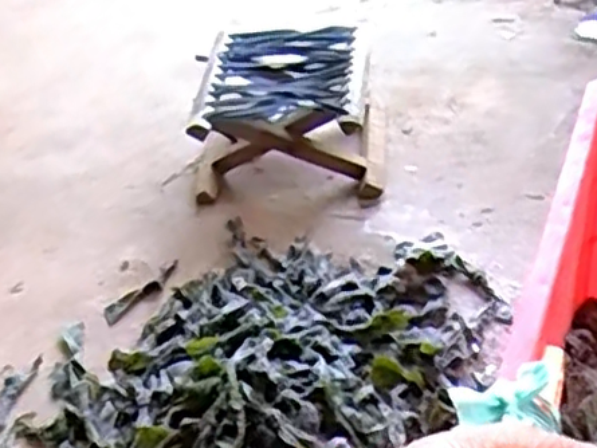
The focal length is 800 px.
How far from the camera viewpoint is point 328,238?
1016mm

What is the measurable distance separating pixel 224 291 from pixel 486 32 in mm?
752

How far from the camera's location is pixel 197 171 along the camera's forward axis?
3.783 ft

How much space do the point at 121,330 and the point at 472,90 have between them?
0.69m

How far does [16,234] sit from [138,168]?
0.650 ft

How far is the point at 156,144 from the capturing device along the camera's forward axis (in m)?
1.21

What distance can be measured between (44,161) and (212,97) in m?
0.33

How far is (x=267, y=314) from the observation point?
32.02 inches

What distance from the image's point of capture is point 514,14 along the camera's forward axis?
4.714 feet

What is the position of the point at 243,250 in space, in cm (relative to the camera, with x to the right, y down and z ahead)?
(-6.9, 3.3, 100.7)

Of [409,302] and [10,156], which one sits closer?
[409,302]

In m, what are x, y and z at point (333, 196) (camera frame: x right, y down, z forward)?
(0.047, -0.037, 1.087)

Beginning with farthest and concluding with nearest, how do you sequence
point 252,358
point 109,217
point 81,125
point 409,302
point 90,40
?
point 90,40
point 81,125
point 109,217
point 409,302
point 252,358

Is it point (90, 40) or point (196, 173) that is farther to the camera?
point (90, 40)

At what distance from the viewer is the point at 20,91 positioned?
4.561 feet

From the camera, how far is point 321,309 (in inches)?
33.62

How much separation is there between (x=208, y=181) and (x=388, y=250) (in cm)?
28.5

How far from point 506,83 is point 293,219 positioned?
468 millimetres

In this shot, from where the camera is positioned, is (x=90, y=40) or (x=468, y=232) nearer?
(x=468, y=232)

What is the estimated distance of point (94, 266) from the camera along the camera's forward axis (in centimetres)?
103.0

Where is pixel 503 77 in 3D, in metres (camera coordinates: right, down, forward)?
(0.334, -0.239, 1.303)

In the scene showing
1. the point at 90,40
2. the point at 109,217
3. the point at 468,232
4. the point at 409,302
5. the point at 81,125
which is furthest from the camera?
the point at 90,40

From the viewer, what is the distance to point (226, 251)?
1008 mm
